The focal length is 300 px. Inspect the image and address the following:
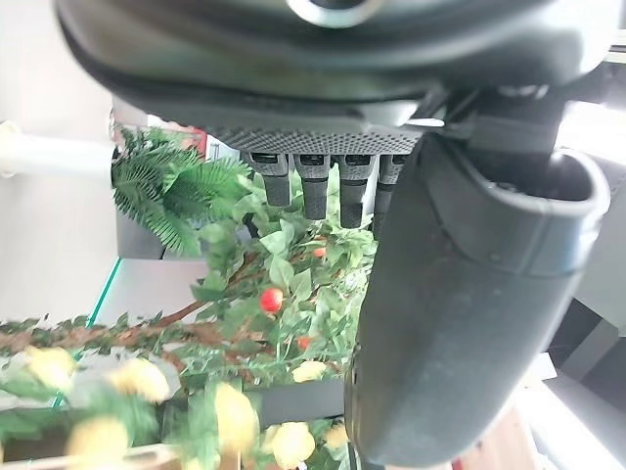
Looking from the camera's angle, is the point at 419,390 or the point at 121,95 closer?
the point at 121,95

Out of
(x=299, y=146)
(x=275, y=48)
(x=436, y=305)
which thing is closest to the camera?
(x=275, y=48)

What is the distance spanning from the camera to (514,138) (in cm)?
5.5

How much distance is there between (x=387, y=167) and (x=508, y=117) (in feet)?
0.240

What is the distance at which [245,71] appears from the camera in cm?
5.0

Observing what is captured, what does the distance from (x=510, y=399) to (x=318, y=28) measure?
88 millimetres

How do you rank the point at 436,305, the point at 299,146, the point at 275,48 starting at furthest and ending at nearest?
the point at 299,146, the point at 436,305, the point at 275,48

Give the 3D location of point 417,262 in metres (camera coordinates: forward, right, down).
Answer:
(0.066, 0.019, 0.004)

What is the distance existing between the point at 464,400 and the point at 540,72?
0.070m

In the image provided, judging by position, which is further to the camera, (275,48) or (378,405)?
(378,405)

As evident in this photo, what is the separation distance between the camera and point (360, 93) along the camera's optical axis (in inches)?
2.07

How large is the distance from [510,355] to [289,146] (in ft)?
0.260

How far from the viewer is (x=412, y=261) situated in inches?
2.67

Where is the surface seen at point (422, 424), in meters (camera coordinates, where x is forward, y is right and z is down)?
(0.080, 0.024, 0.047)

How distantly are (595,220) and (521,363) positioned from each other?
0.033 m

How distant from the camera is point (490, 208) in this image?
0.054 meters

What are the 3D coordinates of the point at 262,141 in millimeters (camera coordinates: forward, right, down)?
(89, -20, -31)

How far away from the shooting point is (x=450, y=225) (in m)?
0.058

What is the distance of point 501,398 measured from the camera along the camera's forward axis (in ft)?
0.236

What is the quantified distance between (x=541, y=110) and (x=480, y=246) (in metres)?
0.025

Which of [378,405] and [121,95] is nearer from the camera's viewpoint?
[121,95]

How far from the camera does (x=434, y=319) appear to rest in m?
0.067

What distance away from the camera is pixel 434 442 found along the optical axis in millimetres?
82
